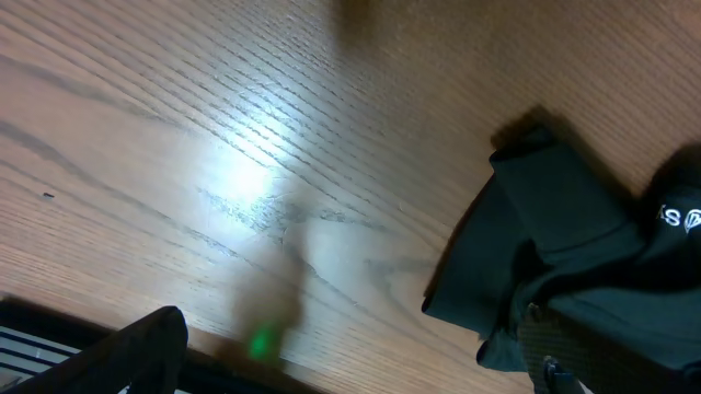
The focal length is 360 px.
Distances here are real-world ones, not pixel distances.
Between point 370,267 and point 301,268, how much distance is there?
0.164ft

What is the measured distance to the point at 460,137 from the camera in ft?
0.69

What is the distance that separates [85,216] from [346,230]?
0.575 feet

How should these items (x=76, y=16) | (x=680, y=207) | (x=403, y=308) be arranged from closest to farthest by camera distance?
(x=76, y=16), (x=680, y=207), (x=403, y=308)

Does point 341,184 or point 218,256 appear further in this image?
point 218,256

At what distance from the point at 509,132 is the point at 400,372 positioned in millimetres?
231

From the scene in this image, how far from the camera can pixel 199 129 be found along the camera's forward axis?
8.13 inches

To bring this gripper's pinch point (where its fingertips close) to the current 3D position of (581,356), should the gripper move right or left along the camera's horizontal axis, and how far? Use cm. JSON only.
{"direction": "right", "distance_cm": 4.7}

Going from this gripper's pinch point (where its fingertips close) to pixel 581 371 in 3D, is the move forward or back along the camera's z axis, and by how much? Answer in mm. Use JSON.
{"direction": "back", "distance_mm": 23}

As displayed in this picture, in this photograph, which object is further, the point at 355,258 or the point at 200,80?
the point at 355,258

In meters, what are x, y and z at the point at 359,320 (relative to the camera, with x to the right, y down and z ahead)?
(0.005, 0.098, 0.286)

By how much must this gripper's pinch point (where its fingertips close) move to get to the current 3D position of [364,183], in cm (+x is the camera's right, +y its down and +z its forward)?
(0.8, -4.3, 12.9)

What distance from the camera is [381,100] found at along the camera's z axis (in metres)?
0.20

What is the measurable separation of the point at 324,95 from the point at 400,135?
0.161 ft

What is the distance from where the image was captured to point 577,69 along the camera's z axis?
7.47 inches

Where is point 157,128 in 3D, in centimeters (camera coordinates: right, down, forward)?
(-11.4, -4.0, 20.6)

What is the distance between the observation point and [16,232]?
24.3cm

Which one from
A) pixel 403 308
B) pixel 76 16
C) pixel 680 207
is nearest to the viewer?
pixel 76 16

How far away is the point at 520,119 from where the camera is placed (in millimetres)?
204

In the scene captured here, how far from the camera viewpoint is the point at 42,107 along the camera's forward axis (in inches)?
7.86

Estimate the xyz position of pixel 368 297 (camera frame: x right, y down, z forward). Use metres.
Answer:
(0.012, 0.076, 0.273)

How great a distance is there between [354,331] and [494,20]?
0.24m

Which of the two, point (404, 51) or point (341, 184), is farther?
point (341, 184)

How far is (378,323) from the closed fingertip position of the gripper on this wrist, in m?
0.21

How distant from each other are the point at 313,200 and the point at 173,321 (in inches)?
5.73

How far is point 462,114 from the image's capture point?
0.20 m

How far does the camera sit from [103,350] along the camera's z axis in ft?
0.22
